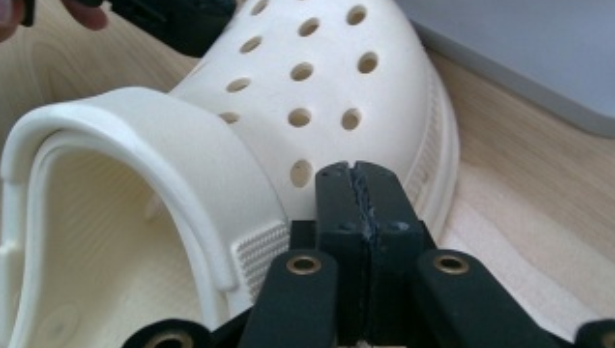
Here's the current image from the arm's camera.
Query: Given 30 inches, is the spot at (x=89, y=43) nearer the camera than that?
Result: yes
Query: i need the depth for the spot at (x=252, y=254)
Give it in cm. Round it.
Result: roughly 9 centimetres
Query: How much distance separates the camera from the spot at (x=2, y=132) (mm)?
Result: roughly 273 millimetres
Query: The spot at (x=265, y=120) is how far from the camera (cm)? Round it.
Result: roughly 11 centimetres
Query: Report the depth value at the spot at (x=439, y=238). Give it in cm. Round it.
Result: roughly 16 centimetres
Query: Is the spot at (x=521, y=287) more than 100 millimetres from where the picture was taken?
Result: yes
